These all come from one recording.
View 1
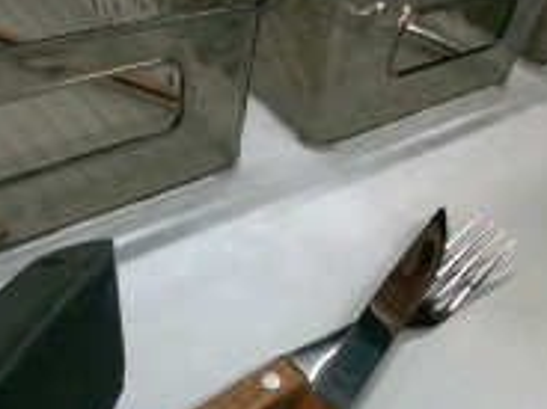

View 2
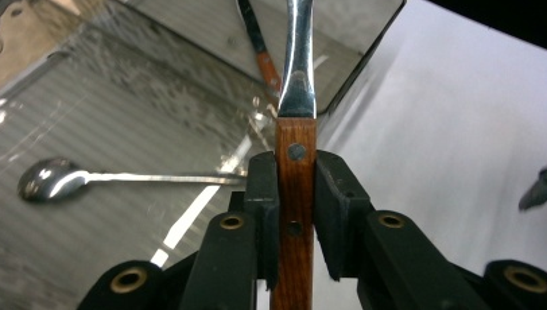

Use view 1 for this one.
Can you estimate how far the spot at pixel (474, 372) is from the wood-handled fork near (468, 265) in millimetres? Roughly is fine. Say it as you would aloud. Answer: Fifty-one millimetres.
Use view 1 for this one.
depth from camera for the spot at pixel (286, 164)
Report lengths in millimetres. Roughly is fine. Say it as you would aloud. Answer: Two hundred eighty-three millimetres.
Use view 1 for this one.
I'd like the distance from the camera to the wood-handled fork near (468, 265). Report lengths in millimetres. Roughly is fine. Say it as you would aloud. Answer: Two hundred fifty-three millimetres.
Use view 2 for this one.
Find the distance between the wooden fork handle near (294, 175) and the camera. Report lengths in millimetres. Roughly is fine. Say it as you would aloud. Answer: Eighty-eight millimetres.
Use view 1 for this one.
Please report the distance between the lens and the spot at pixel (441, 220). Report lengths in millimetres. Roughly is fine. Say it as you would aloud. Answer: Two hundred fifty-three millimetres.
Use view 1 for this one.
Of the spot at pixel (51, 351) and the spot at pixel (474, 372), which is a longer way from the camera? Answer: The spot at pixel (474, 372).
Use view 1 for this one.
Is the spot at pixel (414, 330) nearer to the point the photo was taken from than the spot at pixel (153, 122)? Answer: Yes.
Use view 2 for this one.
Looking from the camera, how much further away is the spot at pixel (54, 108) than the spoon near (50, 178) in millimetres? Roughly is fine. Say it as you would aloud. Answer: Thirty-six millimetres.
